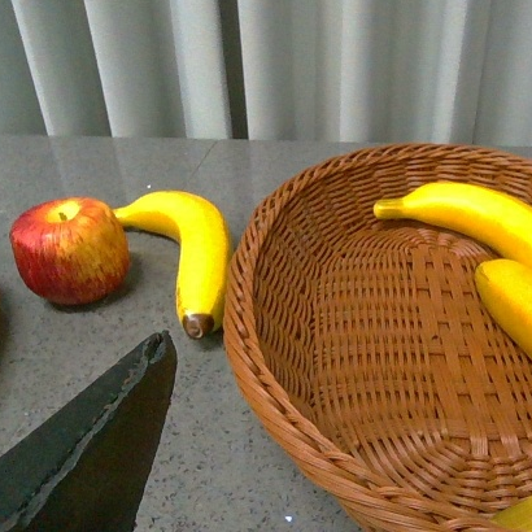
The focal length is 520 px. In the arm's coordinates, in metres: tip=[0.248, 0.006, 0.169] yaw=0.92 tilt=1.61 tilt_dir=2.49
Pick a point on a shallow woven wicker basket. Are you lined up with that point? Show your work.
Shallow woven wicker basket: pixel (373, 363)
Spot straight below the gripper: below the image
Error right in the image ~ 0.015 m
Error up in the image ~ 0.149 m
Image right, in the arm's axes = (cos(yaw), sin(yaw)) = (cos(0.92), sin(0.92)) = (0.606, 0.796)
Image up, in the arm's axes = (-sin(yaw), cos(yaw)) = (-0.796, 0.606)
Move = error right * image right + error up * image up = 0.015 * (0.606, 0.796) + 0.149 * (-0.796, 0.606) = (-0.110, 0.102) m
Target = tip + move = (0.248, 0.006) + (-0.110, 0.102) = (0.138, 0.108) m
Distance to move = sqrt((-0.110)**2 + 0.102**2) = 0.150 m
Lined up (within 0.02 m)? 0.150 >= 0.02, so no
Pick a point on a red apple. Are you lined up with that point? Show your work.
Red apple: pixel (70, 249)
Spot straight below the gripper: below the image
Error right in the image ~ -0.175 m
Error up in the image ~ 0.205 m
Image right, in the arm's axes = (cos(yaw), sin(yaw)) = (cos(0.92), sin(0.92)) = (0.606, 0.796)
Image up, in the arm's axes = (-sin(yaw), cos(yaw)) = (-0.796, 0.606)
Move = error right * image right + error up * image up = -0.175 * (0.606, 0.796) + 0.205 * (-0.796, 0.606) = (-0.269, -0.015) m
Target = tip + move = (0.248, 0.006) + (-0.269, -0.015) = (-0.021, -0.009) m
Distance to move = sqrt((-0.269)**2 + (-0.015)**2) = 0.269 m
Lined up (within 0.02 m)? 0.269 >= 0.02, so no
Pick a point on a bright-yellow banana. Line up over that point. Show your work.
Bright-yellow banana: pixel (488, 214)
Spot straight below the gripper: below the image
Error right in the image ~ 0.108 m
Error up in the image ~ 0.269 m
Image right, in the arm's axes = (cos(yaw), sin(yaw)) = (cos(0.92), sin(0.92)) = (0.606, 0.796)
Image up, in the arm's axes = (-sin(yaw), cos(yaw)) = (-0.796, 0.606)
Move = error right * image right + error up * image up = 0.108 * (0.606, 0.796) + 0.269 * (-0.796, 0.606) = (-0.149, 0.249) m
Target = tip + move = (0.248, 0.006) + (-0.149, 0.249) = (0.099, 0.255) m
Distance to move = sqrt((-0.149)**2 + 0.249**2) = 0.290 m
Lined up already (within 0.02 m)? 0.290 >= 0.02, so no
